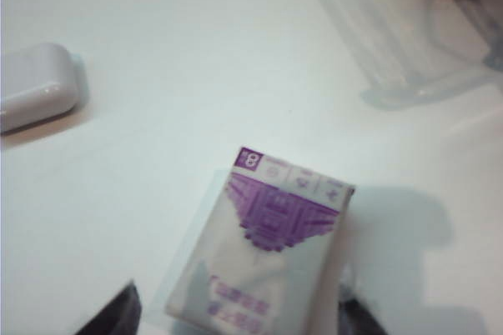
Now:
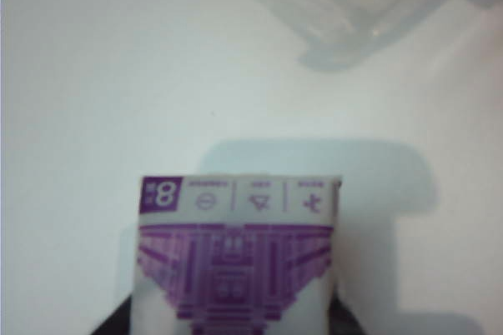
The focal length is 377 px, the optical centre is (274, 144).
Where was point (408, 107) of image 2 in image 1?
[425, 151]
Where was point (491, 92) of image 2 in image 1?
[490, 160]
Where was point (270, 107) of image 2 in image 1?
[330, 120]
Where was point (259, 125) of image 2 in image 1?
[318, 130]
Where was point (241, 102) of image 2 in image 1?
[311, 111]
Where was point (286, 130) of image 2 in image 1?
[335, 139]
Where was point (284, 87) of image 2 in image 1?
[343, 110]
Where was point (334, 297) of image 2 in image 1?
on the gripper
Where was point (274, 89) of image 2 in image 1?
[336, 110]
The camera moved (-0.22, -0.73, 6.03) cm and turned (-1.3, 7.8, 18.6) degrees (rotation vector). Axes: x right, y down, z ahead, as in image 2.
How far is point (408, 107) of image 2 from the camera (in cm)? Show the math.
Same point in image 1: (425, 151)
Lens distortion: small
Corrected for the turn = (425, 151) rotated by (1.3, -7.8, -18.6) degrees = (362, 104)
Parallax in x = 362 − 408 = -46 px
Pixels from centre = 362 − 274 = 88 px
Depth = (focal length × move right − pixels from centre × move ahead) ÷ parallax = (377 × (-0.22) − 88 × 6.03) ÷ (-46) = (-82.94 − 530.64) ÷ (-46) = -613.58 ÷ (-46) = 13.3 cm
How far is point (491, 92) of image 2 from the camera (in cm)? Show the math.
Same point in image 1: (490, 160)
Lens distortion: small
Corrected for the turn = (490, 160) rotated by (1.3, -7.8, -18.6) degrees = (420, 93)
Parallax in x = 420 − 491 = -71 px
Pixels from centre = 420 − 274 = 146 px
Depth = (focal length × move right − pixels from centre × move ahead) ÷ parallax = (377 × (-0.22) − 146 × 6.03) ÷ (-71) = (-82.94 − 880.38) ÷ (-71) = -963.32 ÷ (-71) = 13.6 cm
